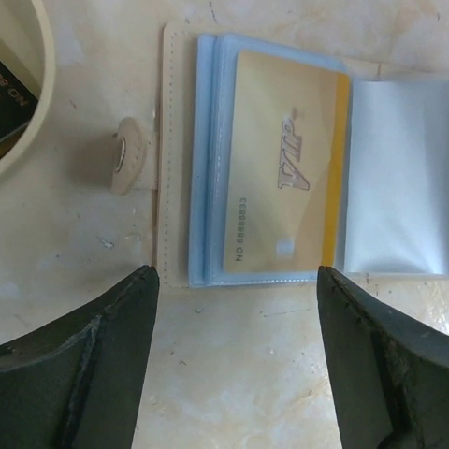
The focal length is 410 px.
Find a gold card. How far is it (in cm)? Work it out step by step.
Location: (291, 94)
Edges: (278, 271), (294, 62)
Size in the image = sqrt((294 - 278)**2 + (271 - 62)**2) = 210 px
Real size ~ 8.5 cm
Depth = focal length * real size / size in the image = 410 * 8.5 / 210 = 16.6 cm
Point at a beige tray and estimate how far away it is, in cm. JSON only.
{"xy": [7, 22], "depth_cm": 12.8}
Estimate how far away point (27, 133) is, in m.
0.098
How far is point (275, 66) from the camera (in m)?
0.159
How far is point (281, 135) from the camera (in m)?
0.162
